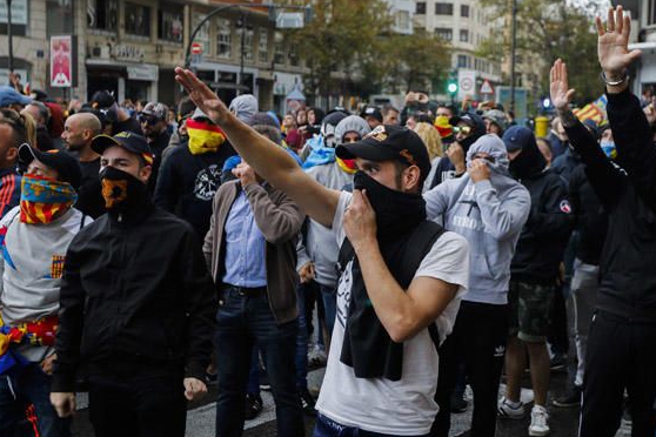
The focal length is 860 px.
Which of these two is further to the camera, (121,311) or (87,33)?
(87,33)

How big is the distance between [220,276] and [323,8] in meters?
46.9

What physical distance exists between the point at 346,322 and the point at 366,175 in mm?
554

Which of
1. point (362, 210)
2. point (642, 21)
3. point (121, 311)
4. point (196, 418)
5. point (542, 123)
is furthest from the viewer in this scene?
point (642, 21)

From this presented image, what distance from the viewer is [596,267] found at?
6.88 meters

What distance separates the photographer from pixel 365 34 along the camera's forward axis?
50.2m

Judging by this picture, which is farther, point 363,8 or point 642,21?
point 363,8

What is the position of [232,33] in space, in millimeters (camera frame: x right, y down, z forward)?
(-5295, -10273, 48271)

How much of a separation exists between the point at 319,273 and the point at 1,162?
2.55 metres

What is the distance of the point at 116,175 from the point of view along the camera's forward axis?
4079 mm

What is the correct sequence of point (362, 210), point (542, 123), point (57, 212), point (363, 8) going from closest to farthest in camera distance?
point (362, 210)
point (57, 212)
point (542, 123)
point (363, 8)

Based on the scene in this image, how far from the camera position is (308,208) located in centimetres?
338

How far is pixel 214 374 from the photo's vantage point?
780cm

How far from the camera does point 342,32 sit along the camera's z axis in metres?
50.1

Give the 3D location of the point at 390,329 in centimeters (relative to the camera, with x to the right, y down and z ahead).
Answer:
(22, 38, 296)

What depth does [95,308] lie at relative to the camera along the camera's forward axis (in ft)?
13.5

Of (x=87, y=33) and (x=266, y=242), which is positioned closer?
(x=266, y=242)

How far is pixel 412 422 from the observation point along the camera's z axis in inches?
121

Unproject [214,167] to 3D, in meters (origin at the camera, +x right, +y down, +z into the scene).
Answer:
(-0.91, -0.41, 6.98)

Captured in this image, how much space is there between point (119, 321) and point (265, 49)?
163 feet

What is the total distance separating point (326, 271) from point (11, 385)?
2.79 m

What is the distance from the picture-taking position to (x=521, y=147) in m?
6.38

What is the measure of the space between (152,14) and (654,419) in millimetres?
38848
